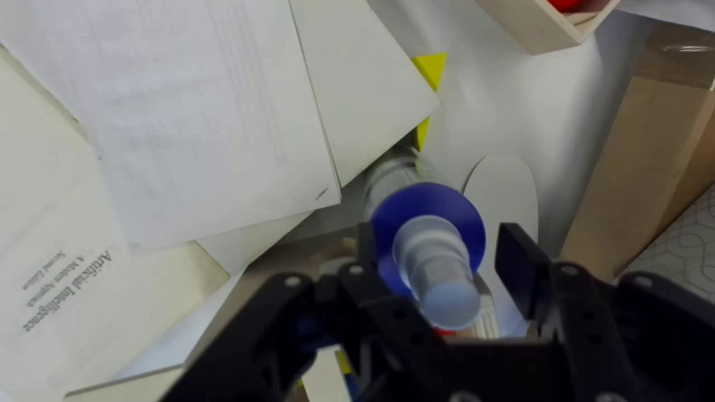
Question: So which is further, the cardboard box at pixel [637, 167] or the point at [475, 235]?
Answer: the cardboard box at pixel [637, 167]

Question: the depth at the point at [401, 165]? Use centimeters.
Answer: 23.2 centimeters

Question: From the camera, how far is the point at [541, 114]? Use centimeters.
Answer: 30.6 centimeters

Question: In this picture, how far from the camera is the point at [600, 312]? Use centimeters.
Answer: 9.7 centimeters

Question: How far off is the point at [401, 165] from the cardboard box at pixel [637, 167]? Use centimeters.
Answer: 16.4 centimeters

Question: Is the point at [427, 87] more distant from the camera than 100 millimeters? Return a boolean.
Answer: true

